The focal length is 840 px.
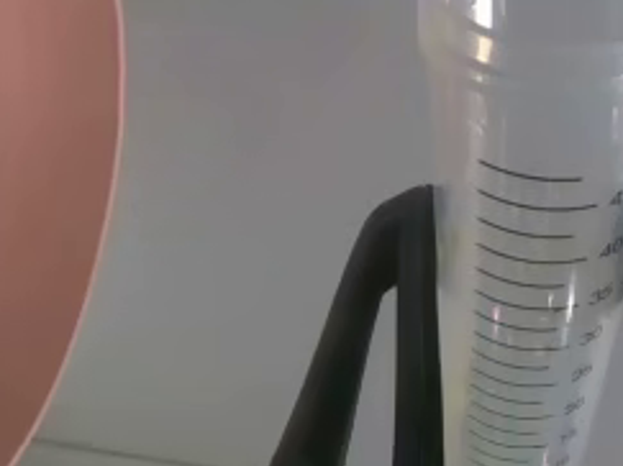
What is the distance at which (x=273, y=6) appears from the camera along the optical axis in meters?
0.280

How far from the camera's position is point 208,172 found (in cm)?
31.3

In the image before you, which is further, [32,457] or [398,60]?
[32,457]

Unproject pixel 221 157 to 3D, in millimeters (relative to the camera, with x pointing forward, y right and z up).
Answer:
(310, -30, 27)

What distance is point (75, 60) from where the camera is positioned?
0.243 m

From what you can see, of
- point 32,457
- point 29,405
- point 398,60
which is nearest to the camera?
point 29,405

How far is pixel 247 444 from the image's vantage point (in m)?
0.378

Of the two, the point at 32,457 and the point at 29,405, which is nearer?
the point at 29,405

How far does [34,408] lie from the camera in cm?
23.4

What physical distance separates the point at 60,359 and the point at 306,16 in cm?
13.1

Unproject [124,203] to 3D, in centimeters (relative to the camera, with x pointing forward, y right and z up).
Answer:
(32.4, -6.7, 1.1)

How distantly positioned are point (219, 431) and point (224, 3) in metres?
0.188

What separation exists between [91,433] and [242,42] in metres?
0.194

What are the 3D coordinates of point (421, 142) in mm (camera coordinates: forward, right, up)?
(296, 40, 32)

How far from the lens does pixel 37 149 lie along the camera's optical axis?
0.825 feet

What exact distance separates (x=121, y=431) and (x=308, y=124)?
171 millimetres

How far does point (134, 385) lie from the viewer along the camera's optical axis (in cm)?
36.8

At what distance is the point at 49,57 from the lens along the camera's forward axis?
0.241 m

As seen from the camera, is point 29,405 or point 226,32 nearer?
point 29,405

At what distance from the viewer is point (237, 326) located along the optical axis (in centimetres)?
34.7

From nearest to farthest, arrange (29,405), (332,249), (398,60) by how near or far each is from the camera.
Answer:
(29,405) < (398,60) < (332,249)

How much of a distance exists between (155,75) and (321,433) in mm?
229

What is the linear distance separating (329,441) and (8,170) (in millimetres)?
188
